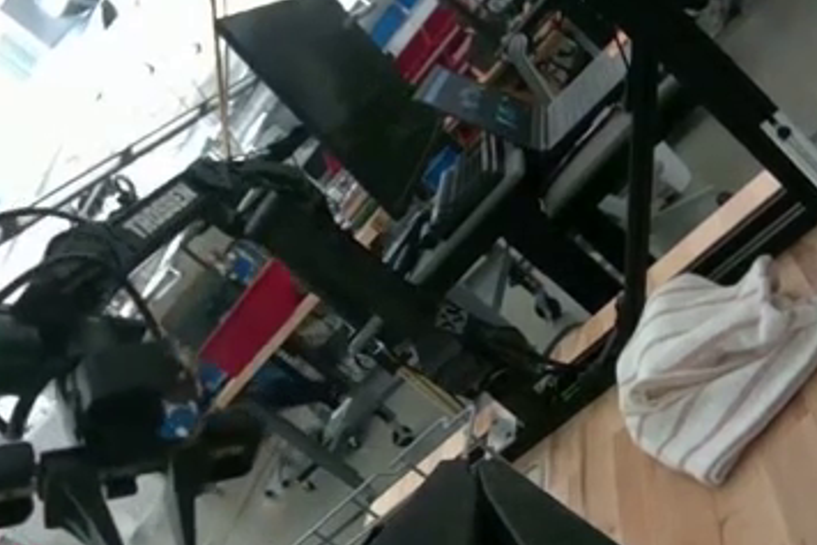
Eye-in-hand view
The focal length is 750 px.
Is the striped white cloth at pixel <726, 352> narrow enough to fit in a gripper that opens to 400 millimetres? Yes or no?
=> Yes
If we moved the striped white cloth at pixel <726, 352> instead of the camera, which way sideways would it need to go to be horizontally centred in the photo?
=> Left
